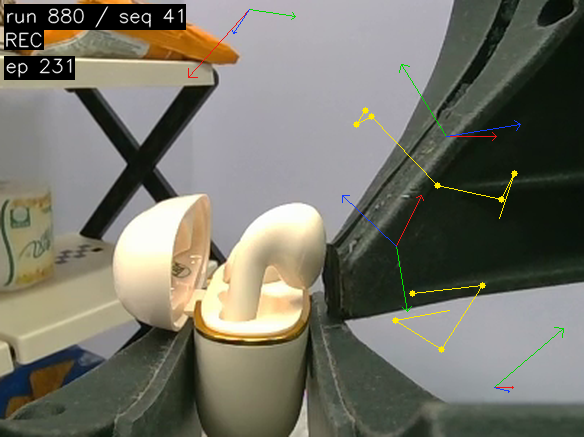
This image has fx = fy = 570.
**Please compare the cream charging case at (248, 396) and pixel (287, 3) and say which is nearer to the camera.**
The cream charging case at (248, 396) and pixel (287, 3) differ in depth, and the closer of them is the cream charging case at (248, 396).

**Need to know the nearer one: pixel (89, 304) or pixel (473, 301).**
Out of pixel (89, 304) and pixel (473, 301), closest to the camera is pixel (89, 304).

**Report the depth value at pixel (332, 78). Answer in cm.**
Relative to the camera, pixel (332, 78) sits at a depth of 79.7 centimeters.

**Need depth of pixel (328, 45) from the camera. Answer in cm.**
The camera is separated from pixel (328, 45) by 79.1 centimeters.

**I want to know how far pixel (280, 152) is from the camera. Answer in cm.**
From the look of it, pixel (280, 152) is 86.4 centimeters from the camera.

